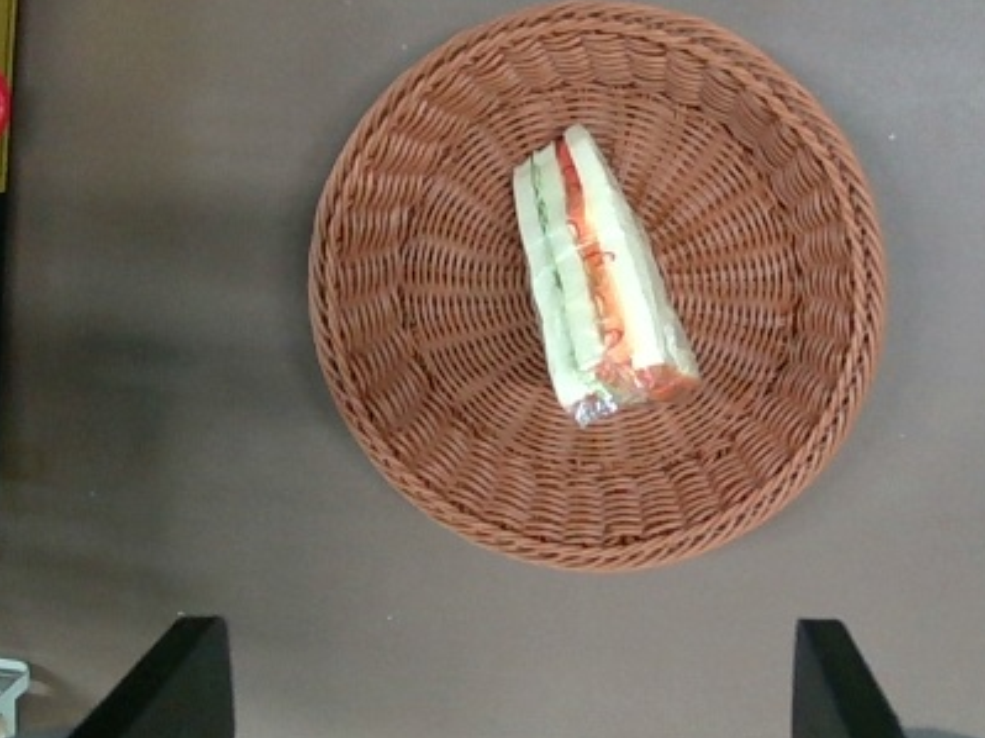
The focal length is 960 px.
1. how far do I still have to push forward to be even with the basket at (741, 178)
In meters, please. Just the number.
0.360
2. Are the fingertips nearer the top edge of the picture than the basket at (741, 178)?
no
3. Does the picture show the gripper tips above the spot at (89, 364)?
no
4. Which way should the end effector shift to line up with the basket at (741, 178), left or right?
right
